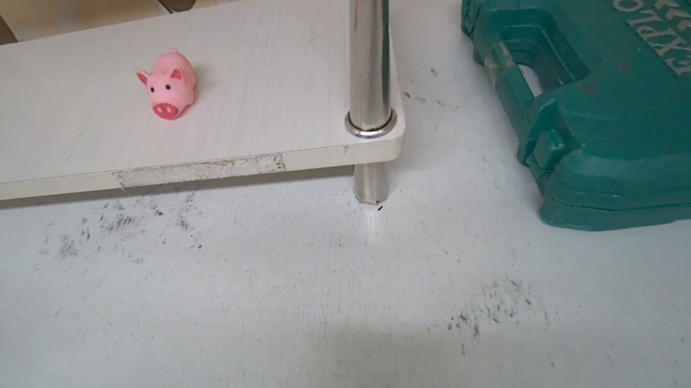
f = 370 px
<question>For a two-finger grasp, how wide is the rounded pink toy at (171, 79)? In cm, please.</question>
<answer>About 3.7 centimetres.</answer>
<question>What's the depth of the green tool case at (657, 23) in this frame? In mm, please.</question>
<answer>About 236 millimetres.</answer>
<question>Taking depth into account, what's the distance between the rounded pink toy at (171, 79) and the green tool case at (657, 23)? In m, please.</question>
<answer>About 0.326 metres.</answer>
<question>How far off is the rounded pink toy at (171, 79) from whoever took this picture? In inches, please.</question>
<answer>About 10.4 inches.</answer>
